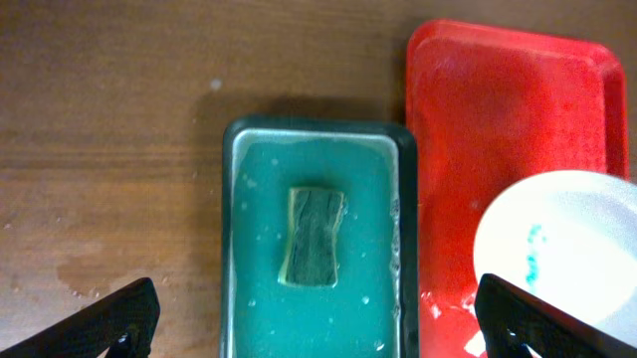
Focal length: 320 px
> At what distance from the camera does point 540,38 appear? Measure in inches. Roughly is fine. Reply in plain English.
It's roughly 16 in from the lens.
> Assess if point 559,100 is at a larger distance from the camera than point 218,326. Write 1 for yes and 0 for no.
1
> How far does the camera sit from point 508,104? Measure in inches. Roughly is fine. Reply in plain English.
16 in, roughly.
